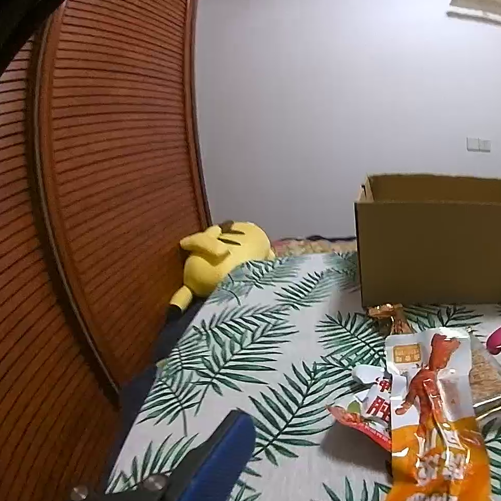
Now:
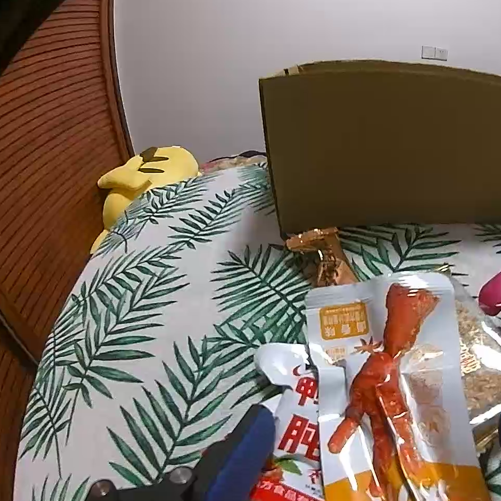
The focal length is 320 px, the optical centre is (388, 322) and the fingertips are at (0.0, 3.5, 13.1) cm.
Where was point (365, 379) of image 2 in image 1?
[418, 378]
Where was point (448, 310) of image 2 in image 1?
[466, 349]
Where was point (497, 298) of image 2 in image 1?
[497, 343]
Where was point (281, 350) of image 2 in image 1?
[368, 368]
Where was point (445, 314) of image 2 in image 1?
[464, 351]
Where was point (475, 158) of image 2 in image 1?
[494, 258]
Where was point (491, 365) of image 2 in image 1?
[490, 379]
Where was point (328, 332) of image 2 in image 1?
[397, 359]
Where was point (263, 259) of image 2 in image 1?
[351, 321]
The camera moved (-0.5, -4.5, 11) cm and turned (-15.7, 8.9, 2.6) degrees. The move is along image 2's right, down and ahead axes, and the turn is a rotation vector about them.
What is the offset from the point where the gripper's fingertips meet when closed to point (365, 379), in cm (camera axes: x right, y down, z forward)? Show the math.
Same point in image 1: (418, 378)
Lens distortion: small
Without the rotation = (418, 378) rotated by (15.7, -8.9, -2.6) degrees = (368, 289)
Disparity in y = 289 − 379 = -90 px
Pixels from centre = 289 − 322 = -33 px
Depth = (focal length × move down − pixels from centre × move ahead) ÷ disparity = (320 × (-4.5) − (-33) × 11) ÷ (-90) = (-1440 − (-363)) ÷ (-90) = -1077 ÷ (-90) = 12.0 cm
Right of the camera = (x − centre x) × depth ÷ focal length = (365 − 388) × 12.0 ÷ 320 = -0.9 cm
Down from the camera = (y − centre y) × depth ÷ focal length = (379 − 322) × 12.0 ÷ 320 = 2.1 cm
Offset = (right, down, depth) − fingertips = (-0.9, 2.1, 12.0) − (0.0, 3.5, 13.1) = (-0.9, -1.4, -1.1) cm
If I closed now, would that point be between the fingertips? maybe
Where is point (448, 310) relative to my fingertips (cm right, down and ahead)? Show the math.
Same point in image 1: (466, 349)
Lens distortion: small
Without the rotation = (466, 349) rotated by (15.7, -8.9, -2.6) degrees = (415, 258)
Disparity in y = 258 − 310 = -52 px
Pixels from centre = 258 − 322 = -64 px
Depth = (focal length × move down − pixels from centre × move ahead) ÷ disparity = (320 × (-4.5) − (-64) × 11) ÷ (-52) = (-1440 − (-704)) ÷ (-52) = -736 ÷ (-52) = 14.2 cm
Right of the camera = (x − centre x) × depth ÷ focal length = (448 − 388) × 14.2 ÷ 320 = 2.7 cm
Down from the camera = (y − centre y) × depth ÷ focal length = (310 − 322) × 14.2 ÷ 320 = -0.5 cm
Offset = (right, down, depth) − fingertips = (2.7, -0.5, 14.2) − (0.0, 3.5, 13.1) = (2.7, -4.0, 1.1) cm
If I closed now, would that point be between the fingertips? no
